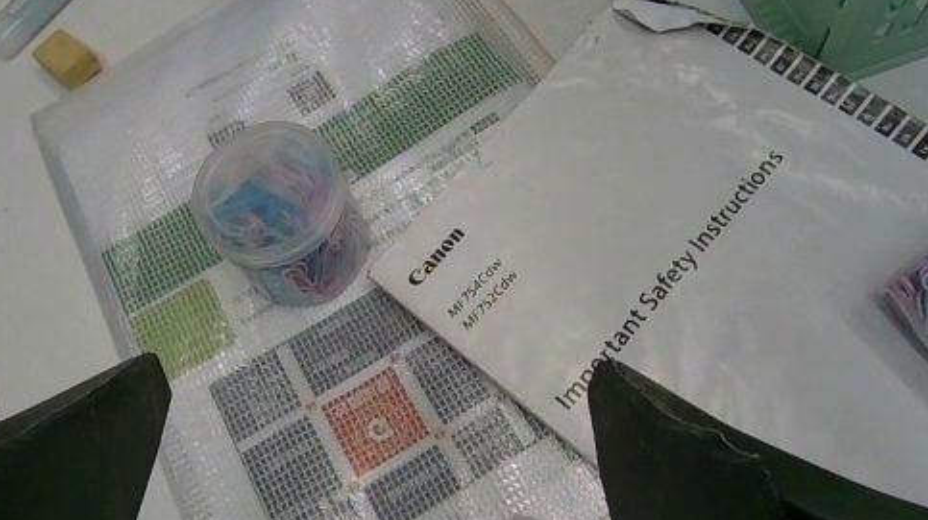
Suppose the picture is rotated 270 degrees clockwise. Is the Canon booklet then in the top or bottom half?
Answer:
top
The Canon booklet would end up on which side, left or right, if the picture were turned through 180°?
Answer:
left
